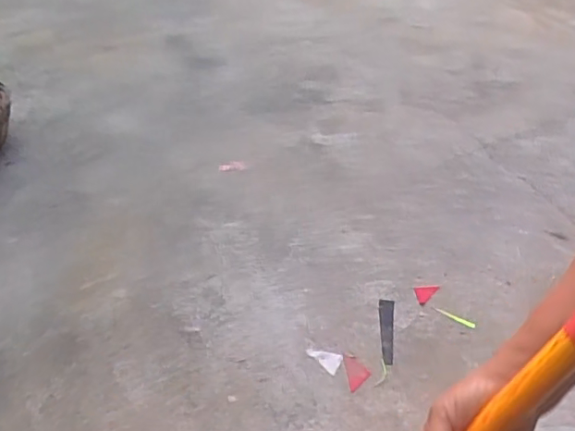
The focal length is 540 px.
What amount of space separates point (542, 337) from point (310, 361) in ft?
3.247

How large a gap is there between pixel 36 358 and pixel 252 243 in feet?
2.268

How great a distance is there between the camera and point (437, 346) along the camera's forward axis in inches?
55.89

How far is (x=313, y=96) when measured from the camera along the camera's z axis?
8.573ft

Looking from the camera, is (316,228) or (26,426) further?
(316,228)

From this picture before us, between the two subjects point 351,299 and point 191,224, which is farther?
point 191,224

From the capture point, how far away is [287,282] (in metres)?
1.599

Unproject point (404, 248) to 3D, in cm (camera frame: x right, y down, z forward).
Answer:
(37.1, 10.4, 171.3)

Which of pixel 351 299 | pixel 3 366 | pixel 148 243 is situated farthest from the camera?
pixel 148 243

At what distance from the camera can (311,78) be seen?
106.12 inches

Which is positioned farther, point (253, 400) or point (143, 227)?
point (143, 227)

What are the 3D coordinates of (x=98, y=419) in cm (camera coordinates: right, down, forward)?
(-43.2, 46.6, 123.6)

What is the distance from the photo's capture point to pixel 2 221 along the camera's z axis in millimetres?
1765

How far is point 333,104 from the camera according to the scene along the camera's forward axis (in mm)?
2542

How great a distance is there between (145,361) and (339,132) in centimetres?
127.8

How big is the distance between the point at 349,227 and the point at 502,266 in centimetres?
48.5

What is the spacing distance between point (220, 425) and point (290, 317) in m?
0.360

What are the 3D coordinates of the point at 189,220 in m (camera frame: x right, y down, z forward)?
(-0.335, 0.017, 1.836)

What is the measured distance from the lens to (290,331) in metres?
1.445

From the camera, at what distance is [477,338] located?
1.435 meters

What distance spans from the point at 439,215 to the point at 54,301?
4.135 feet

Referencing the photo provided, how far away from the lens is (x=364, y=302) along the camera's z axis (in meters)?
1.533

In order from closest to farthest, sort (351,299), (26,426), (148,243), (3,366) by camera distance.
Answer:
(26,426), (3,366), (351,299), (148,243)
